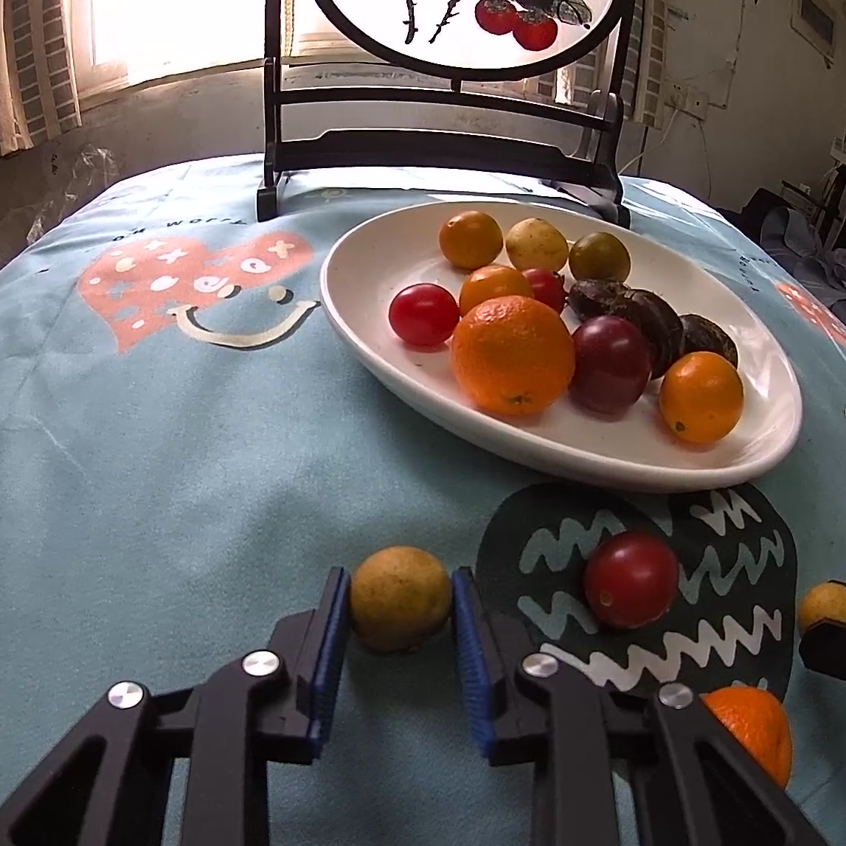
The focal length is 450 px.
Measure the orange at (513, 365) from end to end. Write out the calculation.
Actual size ≈ 4.3 cm
Opposite edges: (504, 296), (521, 415)
Size in the image = √((521 - 504)² + (415 - 296)²) = 120 px
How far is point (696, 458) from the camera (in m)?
0.16
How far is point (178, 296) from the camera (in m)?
0.22
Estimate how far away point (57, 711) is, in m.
0.09
